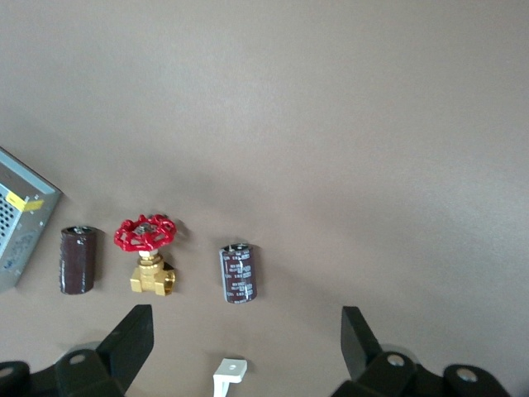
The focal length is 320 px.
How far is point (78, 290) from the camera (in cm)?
30.9
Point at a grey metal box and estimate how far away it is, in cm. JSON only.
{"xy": [21, 219], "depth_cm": 29.3}
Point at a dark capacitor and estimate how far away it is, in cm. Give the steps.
Location: (237, 272)
Edge pixels: (221, 275), (254, 272)
Size in the image = √((254 − 221)² + (275 − 272)²) = 33 px
True size ≈ 2.8 cm
Distance from the camera = focal length × true size / size in the image = 320 × 2.8 / 33 = 27.2 cm
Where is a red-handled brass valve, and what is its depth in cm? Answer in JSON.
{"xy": [149, 255], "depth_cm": 28.6}
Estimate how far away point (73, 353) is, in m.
0.105
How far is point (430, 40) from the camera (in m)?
0.249
